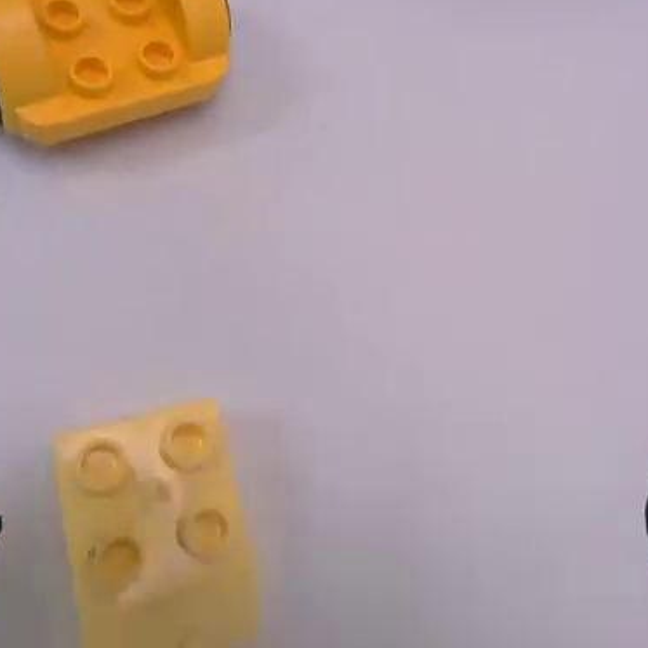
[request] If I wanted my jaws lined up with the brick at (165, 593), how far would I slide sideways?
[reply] Estimate: 2.7 centimeters to the left.
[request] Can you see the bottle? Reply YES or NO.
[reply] NO.
